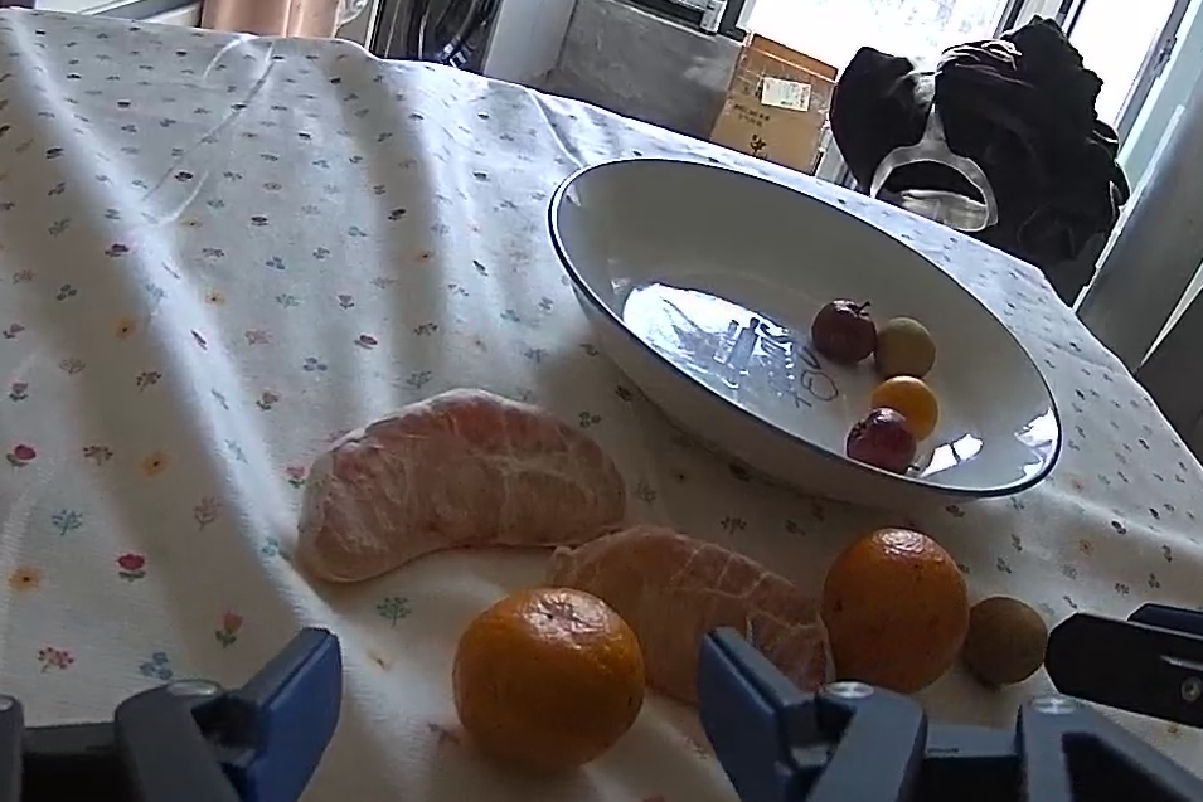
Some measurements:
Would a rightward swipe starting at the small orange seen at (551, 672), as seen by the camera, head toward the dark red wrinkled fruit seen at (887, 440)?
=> Yes.
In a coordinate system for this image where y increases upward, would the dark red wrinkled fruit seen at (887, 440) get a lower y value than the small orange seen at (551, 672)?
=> No.
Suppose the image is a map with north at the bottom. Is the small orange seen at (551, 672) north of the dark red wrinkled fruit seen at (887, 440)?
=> Yes.
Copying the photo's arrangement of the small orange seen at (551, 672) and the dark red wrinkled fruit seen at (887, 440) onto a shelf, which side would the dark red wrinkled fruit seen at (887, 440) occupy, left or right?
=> Right.
